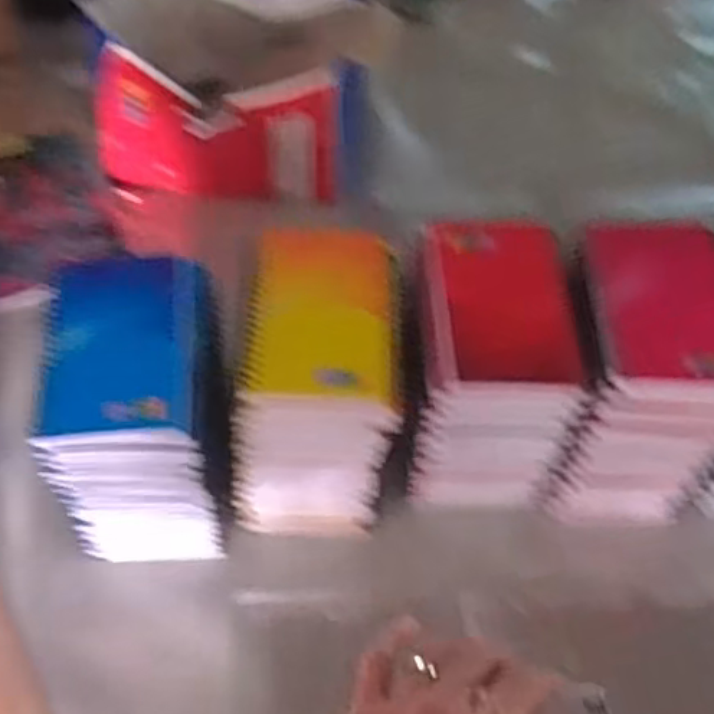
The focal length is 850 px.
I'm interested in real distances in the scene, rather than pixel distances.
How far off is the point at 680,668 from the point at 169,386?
374 millimetres

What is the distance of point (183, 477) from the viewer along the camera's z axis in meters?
0.489

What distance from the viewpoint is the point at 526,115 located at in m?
0.884

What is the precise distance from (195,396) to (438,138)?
51.2cm

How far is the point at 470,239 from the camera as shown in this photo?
54.8 centimetres

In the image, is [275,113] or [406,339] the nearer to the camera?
[406,339]

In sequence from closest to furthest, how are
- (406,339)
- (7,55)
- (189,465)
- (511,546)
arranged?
(189,465) < (406,339) < (511,546) < (7,55)

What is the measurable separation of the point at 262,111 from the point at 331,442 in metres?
0.283

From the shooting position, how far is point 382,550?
23.40 inches

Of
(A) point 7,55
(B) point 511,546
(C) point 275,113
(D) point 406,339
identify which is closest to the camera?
(D) point 406,339

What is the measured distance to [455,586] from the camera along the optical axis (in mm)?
579

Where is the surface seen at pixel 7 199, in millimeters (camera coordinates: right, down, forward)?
(-295, -133, 711)

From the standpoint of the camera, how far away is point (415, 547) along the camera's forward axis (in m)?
0.593

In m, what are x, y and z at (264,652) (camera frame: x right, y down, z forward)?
(-0.060, 0.190, 0.540)

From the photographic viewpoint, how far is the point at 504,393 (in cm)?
49.6

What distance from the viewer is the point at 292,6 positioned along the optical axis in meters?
0.776

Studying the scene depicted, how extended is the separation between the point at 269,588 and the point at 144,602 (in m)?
0.084

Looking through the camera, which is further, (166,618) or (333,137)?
(333,137)

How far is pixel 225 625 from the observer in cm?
55.4

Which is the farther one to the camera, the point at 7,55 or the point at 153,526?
the point at 7,55

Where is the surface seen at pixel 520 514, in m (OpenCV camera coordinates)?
(0.113, 0.110, 0.596)

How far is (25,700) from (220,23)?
600 mm

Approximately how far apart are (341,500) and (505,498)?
0.119 m
